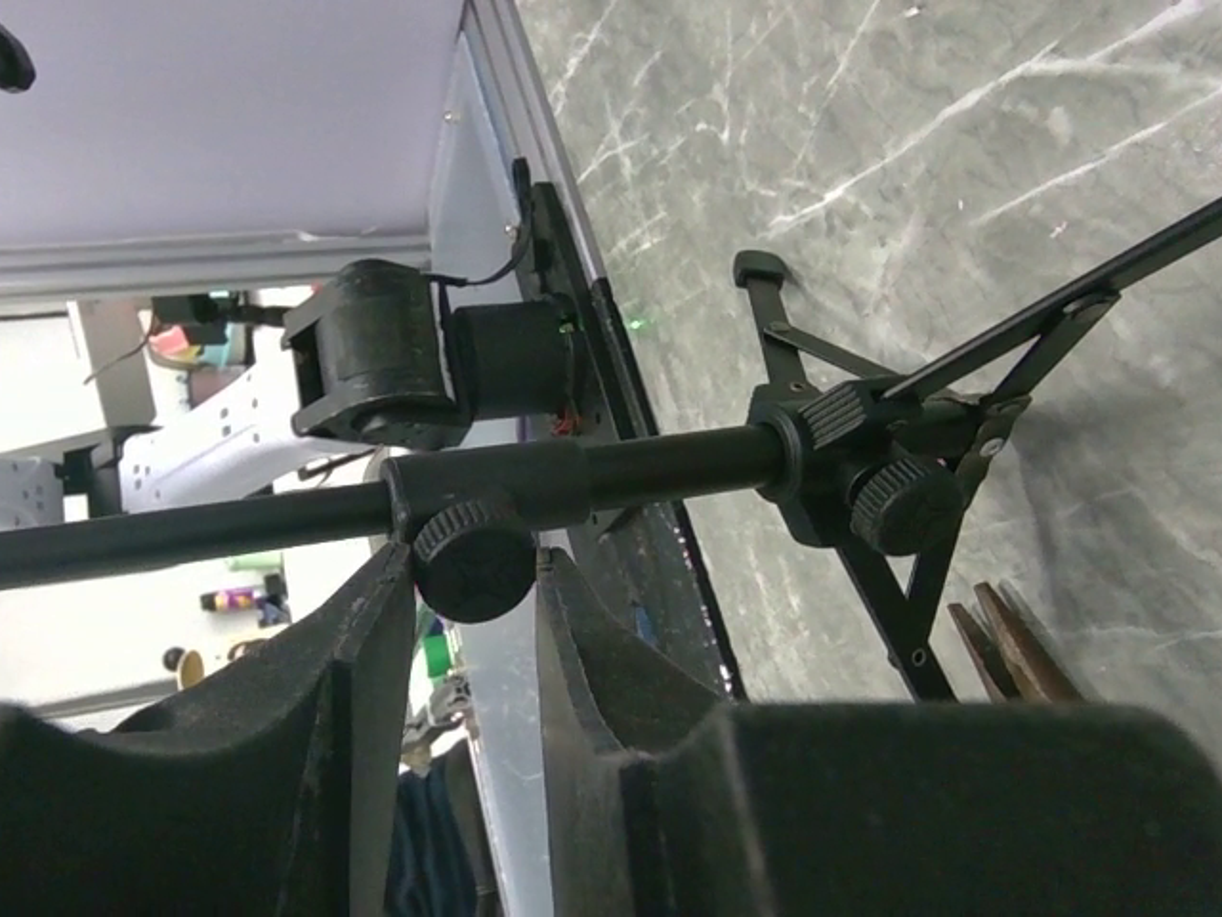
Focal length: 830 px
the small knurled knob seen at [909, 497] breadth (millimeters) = 21
